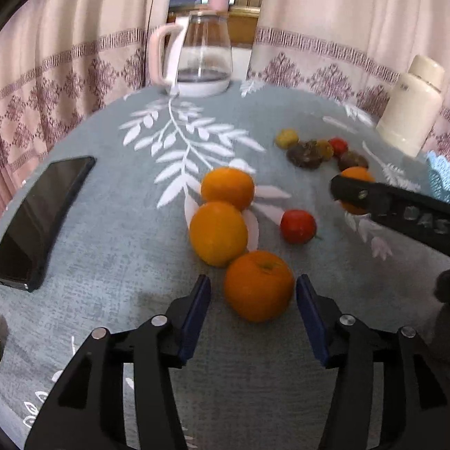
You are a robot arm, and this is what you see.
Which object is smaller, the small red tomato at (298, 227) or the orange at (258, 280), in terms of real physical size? the small red tomato
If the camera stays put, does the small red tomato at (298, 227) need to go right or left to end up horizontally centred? left
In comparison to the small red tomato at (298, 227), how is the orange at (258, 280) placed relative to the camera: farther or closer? closer
